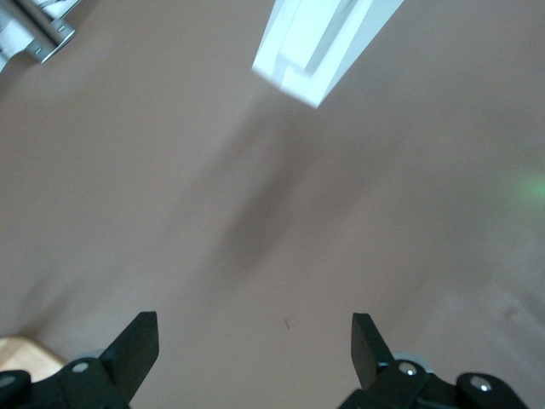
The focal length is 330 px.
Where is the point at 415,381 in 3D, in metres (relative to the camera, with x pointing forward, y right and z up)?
(0.099, 0.043, -0.052)

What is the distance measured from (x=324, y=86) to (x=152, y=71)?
42.5 centimetres

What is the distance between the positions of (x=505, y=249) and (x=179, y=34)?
77.9cm

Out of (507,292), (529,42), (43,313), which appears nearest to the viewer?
(43,313)

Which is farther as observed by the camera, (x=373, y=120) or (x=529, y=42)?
(x=529, y=42)

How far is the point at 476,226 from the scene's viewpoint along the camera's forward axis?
0.668 m

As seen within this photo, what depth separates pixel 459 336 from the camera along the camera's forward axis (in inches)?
25.48

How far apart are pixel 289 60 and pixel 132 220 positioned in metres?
0.417

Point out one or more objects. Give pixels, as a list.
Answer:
- cup (318, 42)

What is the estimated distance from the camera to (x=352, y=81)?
25.97 inches

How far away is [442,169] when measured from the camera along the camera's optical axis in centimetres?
66.9

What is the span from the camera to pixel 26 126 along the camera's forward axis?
0.583m

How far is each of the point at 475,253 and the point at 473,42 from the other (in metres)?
0.448

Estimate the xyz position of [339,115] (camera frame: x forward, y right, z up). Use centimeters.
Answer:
(65.1, 12.7, 18.3)

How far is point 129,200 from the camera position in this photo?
594mm

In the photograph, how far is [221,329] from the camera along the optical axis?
0.595 meters

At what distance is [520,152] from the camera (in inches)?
27.29

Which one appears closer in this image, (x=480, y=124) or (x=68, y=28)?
(x=68, y=28)
